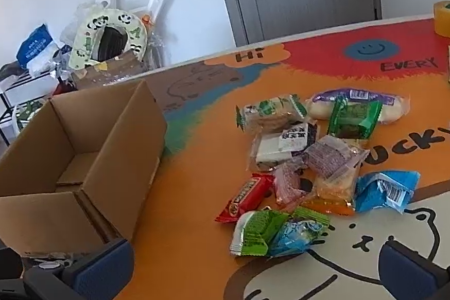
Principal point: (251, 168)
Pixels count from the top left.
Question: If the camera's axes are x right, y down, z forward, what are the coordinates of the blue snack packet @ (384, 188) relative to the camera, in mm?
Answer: (117, 32, 328)

